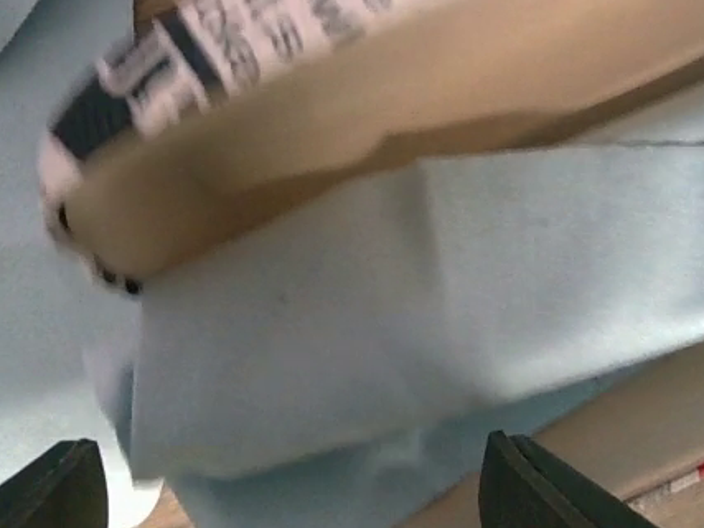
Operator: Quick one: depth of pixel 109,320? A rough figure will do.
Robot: 12 centimeters.
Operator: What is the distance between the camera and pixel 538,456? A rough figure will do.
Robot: 9 centimeters.
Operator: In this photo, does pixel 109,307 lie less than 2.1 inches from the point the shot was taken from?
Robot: No.
